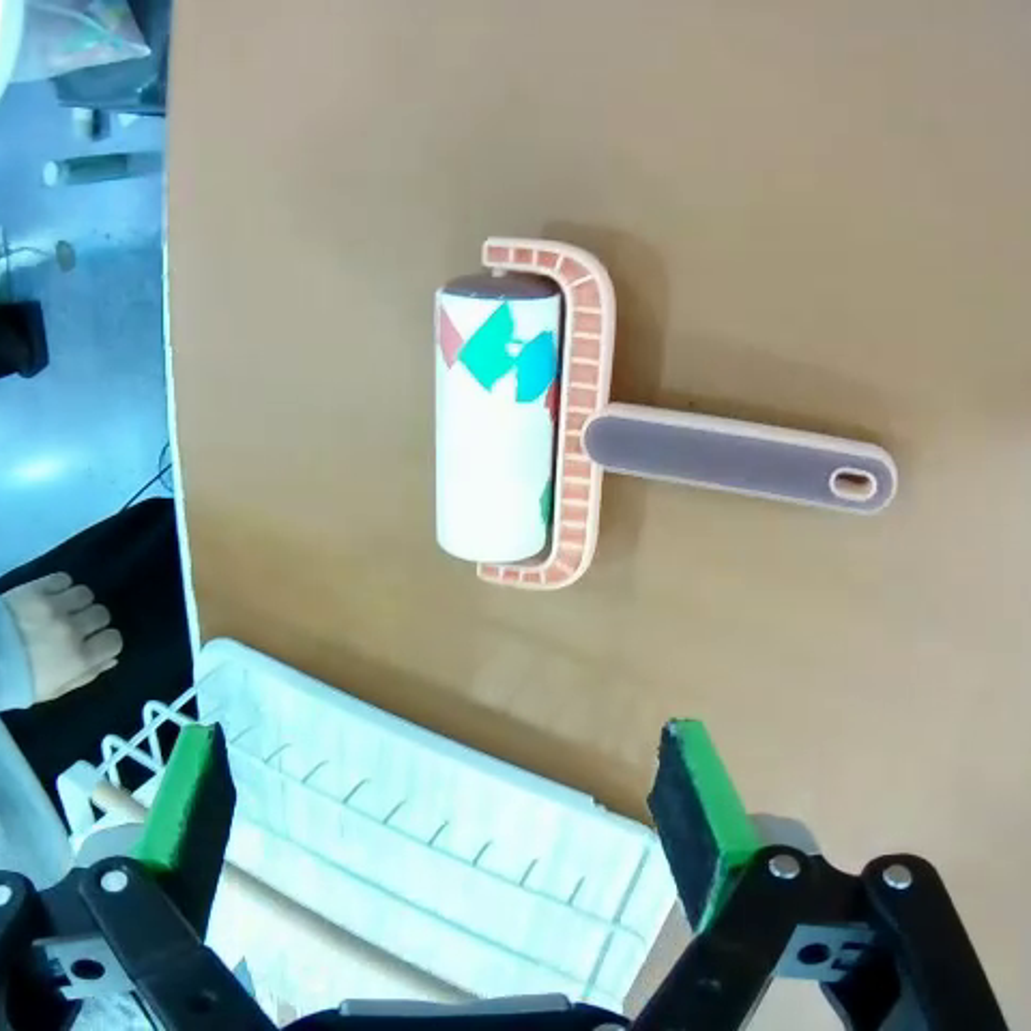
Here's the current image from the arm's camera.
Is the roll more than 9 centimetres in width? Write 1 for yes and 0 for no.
0

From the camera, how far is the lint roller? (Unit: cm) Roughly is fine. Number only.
28

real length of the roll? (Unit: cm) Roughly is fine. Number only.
11

